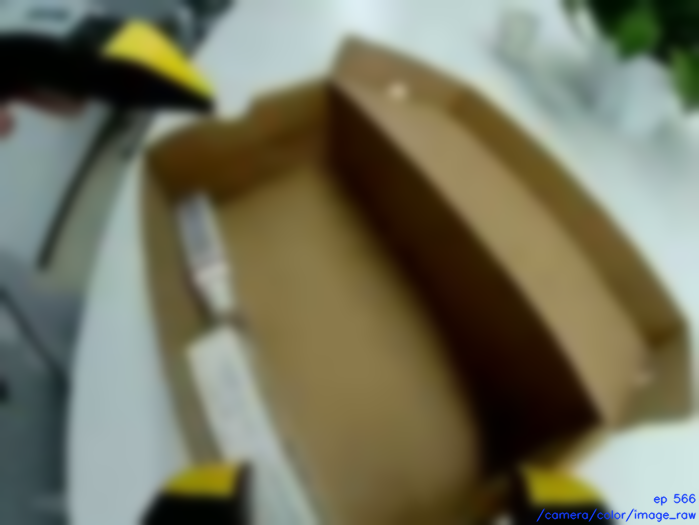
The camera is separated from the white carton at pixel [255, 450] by 13.8 cm.
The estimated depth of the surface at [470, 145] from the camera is 29.8 cm.
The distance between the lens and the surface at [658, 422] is 9.4 cm.
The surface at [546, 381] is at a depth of 14.4 cm.
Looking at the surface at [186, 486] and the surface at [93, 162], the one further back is the surface at [93, 162].
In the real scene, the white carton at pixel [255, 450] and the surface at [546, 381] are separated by 13.5 cm, point to point.
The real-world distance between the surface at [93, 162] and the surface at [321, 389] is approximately 219.2 cm.
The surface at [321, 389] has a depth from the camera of 21.2 cm.
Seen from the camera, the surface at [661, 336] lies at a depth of 19.2 cm.
